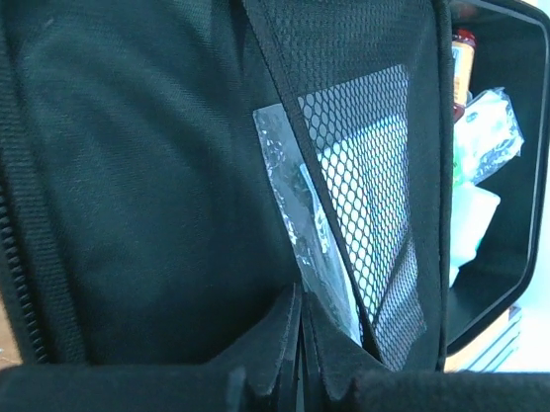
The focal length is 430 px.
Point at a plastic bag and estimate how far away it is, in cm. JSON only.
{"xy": [486, 132], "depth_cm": 39.7}
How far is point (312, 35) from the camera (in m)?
0.146
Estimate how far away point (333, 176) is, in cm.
15.4
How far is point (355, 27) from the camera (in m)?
0.165
